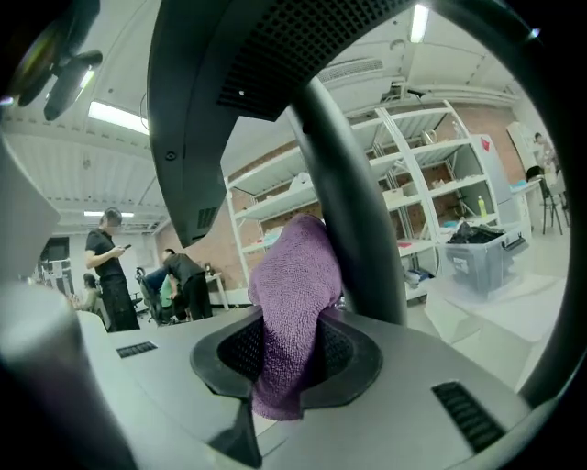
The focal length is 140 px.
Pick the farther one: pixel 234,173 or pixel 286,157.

pixel 234,173

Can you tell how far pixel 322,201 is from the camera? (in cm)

11 centimeters

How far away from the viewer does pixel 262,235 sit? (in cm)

219 centimeters

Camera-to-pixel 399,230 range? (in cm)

152 centimeters

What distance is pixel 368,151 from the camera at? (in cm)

158 centimeters

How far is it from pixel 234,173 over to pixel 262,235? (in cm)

137 centimeters

